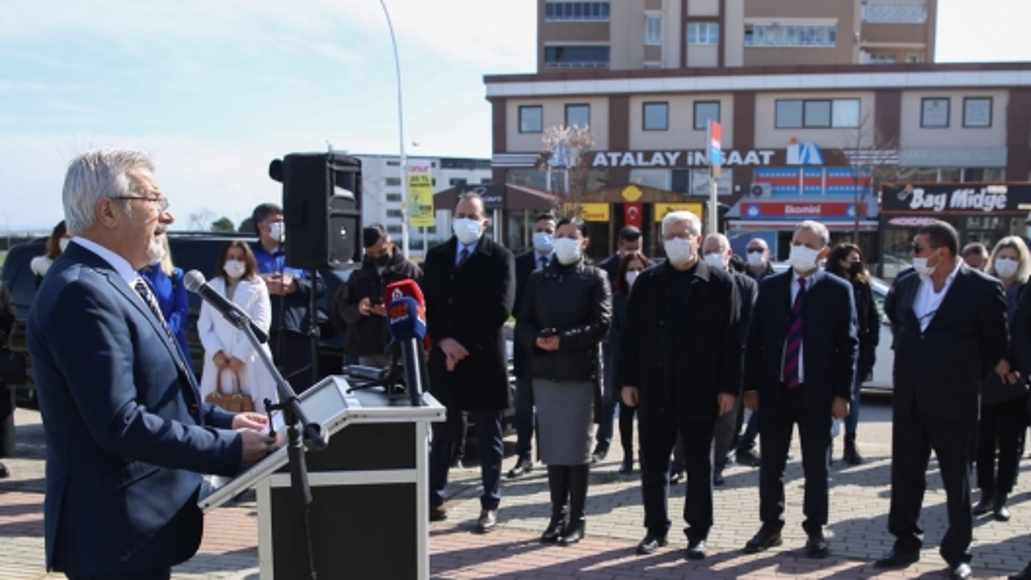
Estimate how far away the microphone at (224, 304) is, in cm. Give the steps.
Edges: (184, 272), (265, 342)
Actual span parallel to the image plane ≈ 26.2 cm
Apparent span = √((265 − 184)² + (342 − 272)²) = 107 px
Focal length ≈ 1080 px
Depth = focal length × actual span ÷ apparent span = 1080 × 26.2 ÷ 107 = 264.4 cm
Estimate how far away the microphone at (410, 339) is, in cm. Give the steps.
Edges: (400, 279), (421, 404)
Actual span parallel to the image plane ≈ 35.2 cm
Apparent span = √((421 − 400)² + (404 − 279)²) = 127 px
Depth = focal length × actual span ÷ apparent span = 1080 × 35.2 ÷ 127 = 299.3 cm
